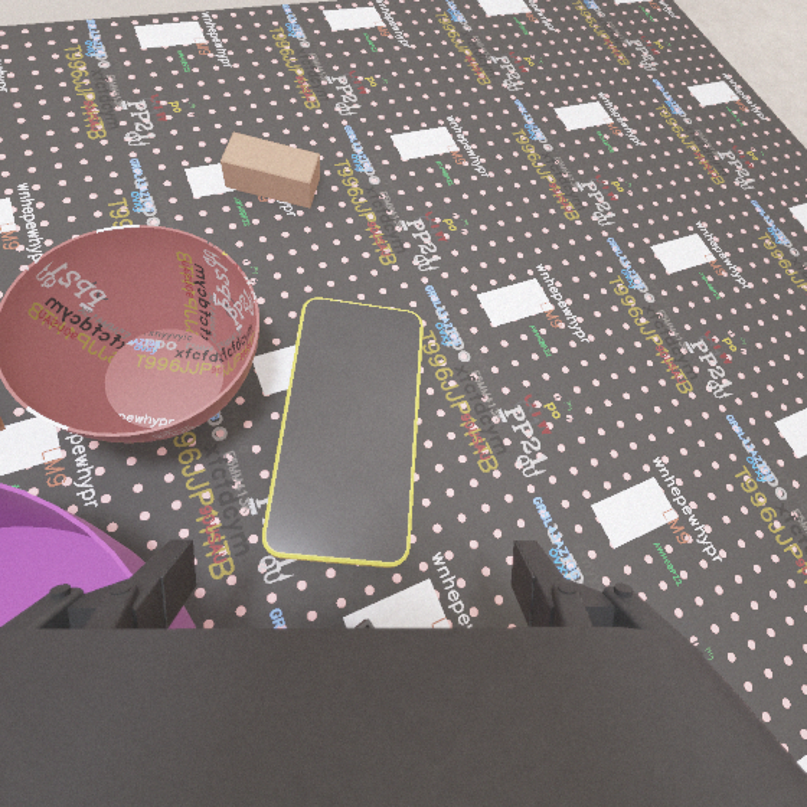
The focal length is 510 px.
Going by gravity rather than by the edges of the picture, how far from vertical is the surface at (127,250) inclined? 14°
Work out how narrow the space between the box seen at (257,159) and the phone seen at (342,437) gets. 3.1 in
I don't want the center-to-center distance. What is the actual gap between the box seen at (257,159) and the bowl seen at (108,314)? 3.8 in
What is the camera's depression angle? 65°
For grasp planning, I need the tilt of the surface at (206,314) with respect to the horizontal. 60°
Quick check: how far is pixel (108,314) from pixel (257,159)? 5.6 in
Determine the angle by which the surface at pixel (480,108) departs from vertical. 90°
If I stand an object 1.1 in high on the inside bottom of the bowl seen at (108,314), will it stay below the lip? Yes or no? yes
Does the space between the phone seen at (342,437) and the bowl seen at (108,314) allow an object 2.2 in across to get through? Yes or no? no
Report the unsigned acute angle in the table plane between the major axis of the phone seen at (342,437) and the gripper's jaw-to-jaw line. 86°
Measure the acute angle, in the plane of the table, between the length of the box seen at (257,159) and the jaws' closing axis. 10°
